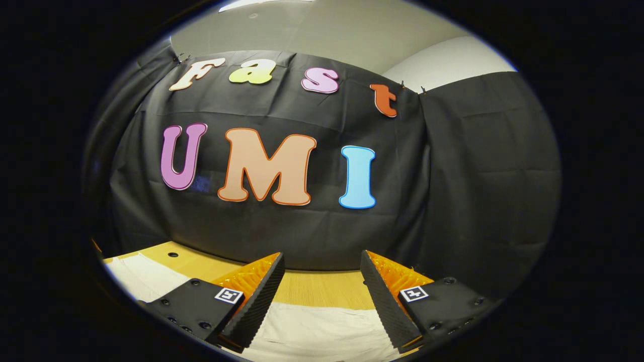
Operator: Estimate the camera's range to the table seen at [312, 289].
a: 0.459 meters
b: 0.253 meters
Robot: a
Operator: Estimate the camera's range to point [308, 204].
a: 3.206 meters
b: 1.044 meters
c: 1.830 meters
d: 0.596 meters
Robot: d
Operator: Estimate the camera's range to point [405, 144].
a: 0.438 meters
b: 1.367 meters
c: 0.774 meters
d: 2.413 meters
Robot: c
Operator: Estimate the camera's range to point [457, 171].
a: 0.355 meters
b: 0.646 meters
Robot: b
